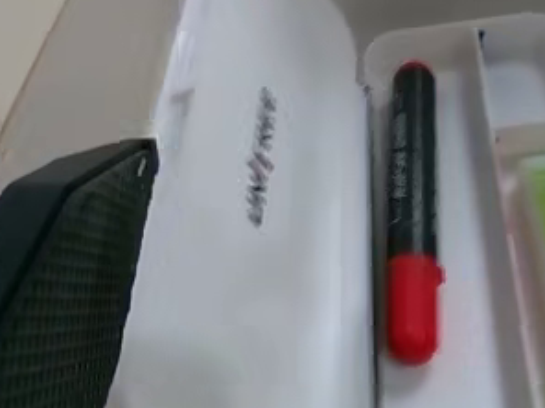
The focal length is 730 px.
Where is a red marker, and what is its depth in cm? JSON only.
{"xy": [409, 204], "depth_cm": 24.2}
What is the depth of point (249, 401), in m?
0.165
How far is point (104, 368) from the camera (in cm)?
8.1
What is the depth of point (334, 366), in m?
0.205
